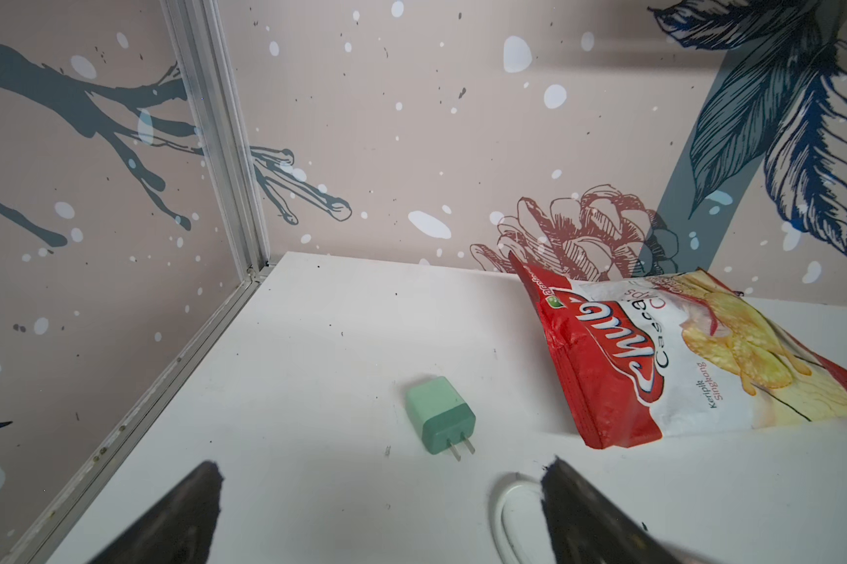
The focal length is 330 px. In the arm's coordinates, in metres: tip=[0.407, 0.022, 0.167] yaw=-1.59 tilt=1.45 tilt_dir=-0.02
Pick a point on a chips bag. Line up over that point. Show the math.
Chips bag: pixel (675, 356)
Spot straight below the gripper: below the picture
Error right in the picture ≈ 0.258 m
Error up in the picture ≈ 0.153 m
Picture right, in the arm's axes = (cos(yaw), sin(yaw)) = (cos(-1.59), sin(-1.59)) = (-0.019, -1.000)
Picture up, in the arm's axes = (-sin(yaw), cos(yaw)) = (1.000, -0.019)
Move = error right * picture right + error up * picture up = 0.258 * (-0.019, -1.000) + 0.153 * (1.000, -0.019) = (0.148, -0.261) m
New position = tip + move = (0.407, 0.022) + (0.148, -0.261) = (0.555, -0.239) m
Length of the move = sqrt(0.148^2 + (-0.261)^2) = 0.300 m
Lined up already (within 0.02 m)? 0.300 >= 0.02, so no
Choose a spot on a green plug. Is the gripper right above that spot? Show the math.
Green plug: pixel (442, 415)
Spot straight below the gripper: below the picture
Error right in the picture ≈ 0.051 m
Error up in the picture ≈ 0.111 m
Picture right, in the arm's axes = (cos(yaw), sin(yaw)) = (cos(-1.59), sin(-1.59)) = (-0.019, -1.000)
Picture up, in the arm's axes = (-sin(yaw), cos(yaw)) = (1.000, -0.019)
Move = error right * picture right + error up * picture up = 0.051 * (-0.019, -1.000) + 0.111 * (1.000, -0.019) = (0.110, -0.053) m
New position = tip + move = (0.407, 0.022) + (0.110, -0.053) = (0.517, -0.031) m
Length of the move = sqrt(0.110^2 + (-0.053)^2) = 0.122 m
Lined up (within 0.02 m)? 0.122 >= 0.02, so no
